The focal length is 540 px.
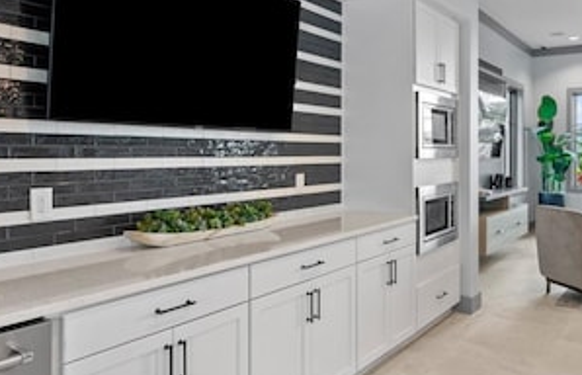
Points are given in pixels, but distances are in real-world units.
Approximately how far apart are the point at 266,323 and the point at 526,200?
23.1ft

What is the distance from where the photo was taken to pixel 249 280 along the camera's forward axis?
234 cm

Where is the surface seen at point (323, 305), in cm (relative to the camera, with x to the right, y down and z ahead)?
(19, 59, 278)

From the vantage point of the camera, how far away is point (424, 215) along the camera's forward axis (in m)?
3.71

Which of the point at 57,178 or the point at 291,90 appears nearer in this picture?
the point at 57,178

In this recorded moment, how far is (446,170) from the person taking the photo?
4043 millimetres

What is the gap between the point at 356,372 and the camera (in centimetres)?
305

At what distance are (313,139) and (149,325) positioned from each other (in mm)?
1954

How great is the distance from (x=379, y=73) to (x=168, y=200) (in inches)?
68.6

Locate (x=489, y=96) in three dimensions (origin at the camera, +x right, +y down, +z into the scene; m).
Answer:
(2.45, -1.11, 6.26)

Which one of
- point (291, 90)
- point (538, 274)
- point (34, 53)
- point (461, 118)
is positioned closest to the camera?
point (34, 53)

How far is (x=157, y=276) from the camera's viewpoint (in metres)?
1.99

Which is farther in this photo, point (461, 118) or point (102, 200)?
point (461, 118)

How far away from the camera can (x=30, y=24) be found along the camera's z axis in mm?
2207

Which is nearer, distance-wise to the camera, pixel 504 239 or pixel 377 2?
pixel 377 2

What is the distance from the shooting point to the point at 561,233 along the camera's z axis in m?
4.36

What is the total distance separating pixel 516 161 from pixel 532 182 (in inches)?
35.6

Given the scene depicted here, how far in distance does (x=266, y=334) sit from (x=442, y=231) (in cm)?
199

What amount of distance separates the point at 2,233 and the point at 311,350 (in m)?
1.41

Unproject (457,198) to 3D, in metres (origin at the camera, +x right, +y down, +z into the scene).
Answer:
(1.37, 0.08, 4.24)

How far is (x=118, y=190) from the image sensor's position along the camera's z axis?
252 cm

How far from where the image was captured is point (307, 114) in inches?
141

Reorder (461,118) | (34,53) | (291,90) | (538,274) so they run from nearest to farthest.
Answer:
(34,53) < (291,90) < (461,118) < (538,274)
